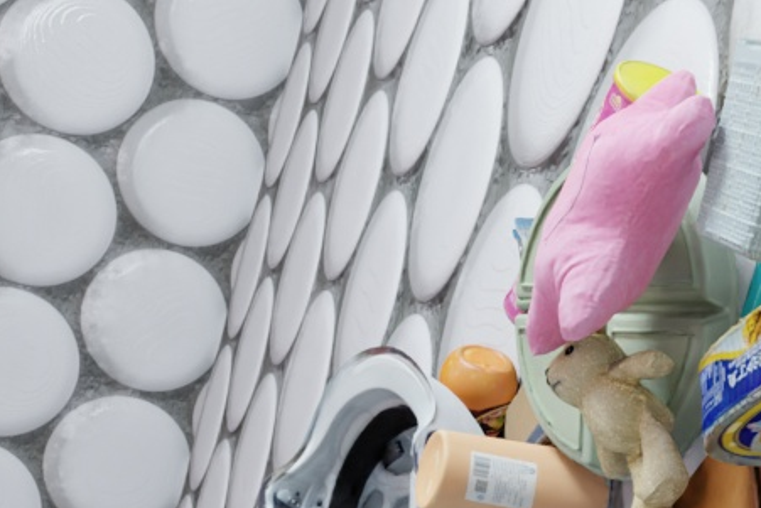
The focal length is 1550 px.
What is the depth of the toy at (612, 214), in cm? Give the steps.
Edges: (680, 72), (548, 353)
Physical span parallel to the image plane ~ 18.6 cm
Span in the image = sqrt((680 - 548)**2 + (353 - 72)**2) = 310 px
Depth = focal length * physical span / span in the image = 1550 * 18.6 / 310 = 93.0 cm
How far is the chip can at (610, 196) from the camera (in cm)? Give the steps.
Edges: (690, 75), (537, 355)
Physical span parallel to the image plane ~ 23.1 cm
Span in the image = sqrt((690 - 537)**2 + (355 - 75)**2) = 319 px
Depth = focal length * physical span / span in the image = 1550 * 23.1 / 319 = 112.2 cm
